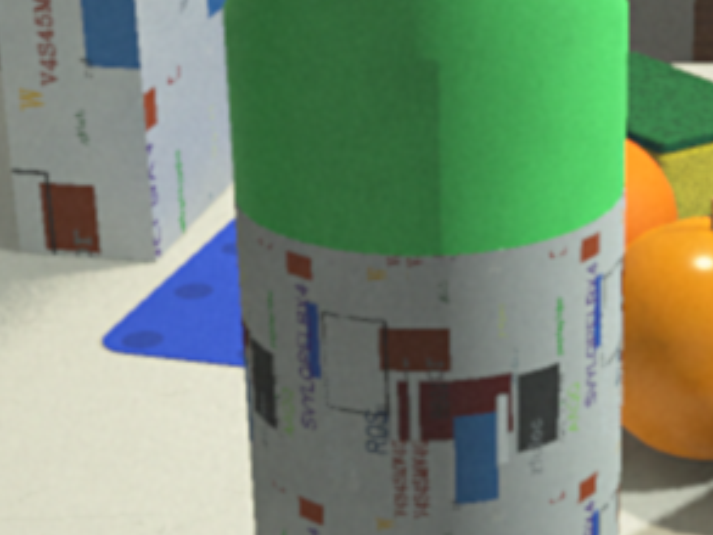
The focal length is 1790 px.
From this vantage point, how far off is the surface at (x=500, y=212)? Roughly is fine.
approx. 31 cm
Find which of the surface at (x=8, y=385) and the surface at (x=402, y=424) lies farther from the camera.
the surface at (x=8, y=385)
Estimate how far from the lens the surface at (x=139, y=249) is. Roughly is fine.
approx. 71 cm
In the actual world, the surface at (x=139, y=249) is how far from the surface at (x=580, y=497)? Roughly is fine.
approx. 38 cm
I want to know how far the surface at (x=295, y=88) is from the camera. Roughly is fine.
approx. 31 cm
What's the camera depth reading for the surface at (x=507, y=200)? Roughly is fine.
approx. 31 cm
What's the z-distance of the surface at (x=580, y=497) from the camera? Roughly is fine.
approx. 35 cm
